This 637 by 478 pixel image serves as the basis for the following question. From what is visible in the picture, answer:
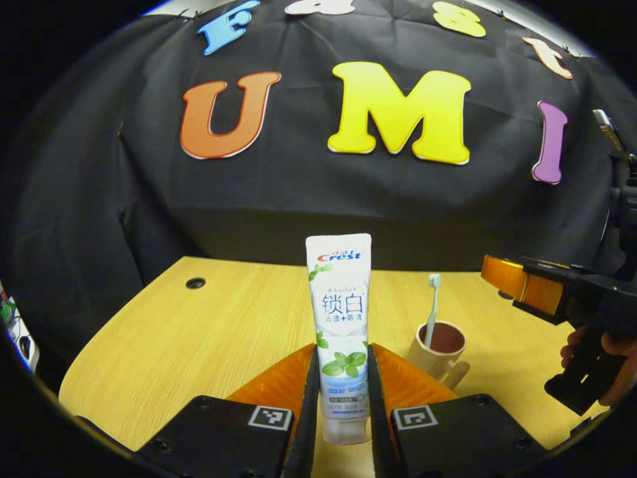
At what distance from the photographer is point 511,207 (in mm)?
505

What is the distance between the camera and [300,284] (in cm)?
57.1

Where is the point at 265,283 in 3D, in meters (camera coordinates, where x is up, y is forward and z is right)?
(-0.125, 0.568, -0.134)

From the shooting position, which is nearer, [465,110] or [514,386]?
[514,386]

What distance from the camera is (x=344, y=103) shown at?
48.1 cm

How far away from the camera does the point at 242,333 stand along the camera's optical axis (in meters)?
0.396

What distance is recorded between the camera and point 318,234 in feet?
1.995

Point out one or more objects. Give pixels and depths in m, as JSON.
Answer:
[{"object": "bench", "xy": [187, 343], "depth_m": 0.349}, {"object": "upright toothpaste", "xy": [340, 328], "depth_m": 0.119}]

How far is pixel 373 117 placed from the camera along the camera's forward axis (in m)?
0.487

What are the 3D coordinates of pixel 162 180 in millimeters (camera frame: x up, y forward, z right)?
(205, 583, -479)

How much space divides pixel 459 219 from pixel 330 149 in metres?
0.392

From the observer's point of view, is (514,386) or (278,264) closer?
(514,386)

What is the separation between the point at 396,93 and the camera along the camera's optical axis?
451 mm

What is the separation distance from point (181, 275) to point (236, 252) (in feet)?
0.588

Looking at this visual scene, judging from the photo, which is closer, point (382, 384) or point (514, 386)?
point (382, 384)

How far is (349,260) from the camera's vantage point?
12.4 centimetres

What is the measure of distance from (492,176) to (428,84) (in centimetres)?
32.5

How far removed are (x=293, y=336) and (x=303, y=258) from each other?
287 mm
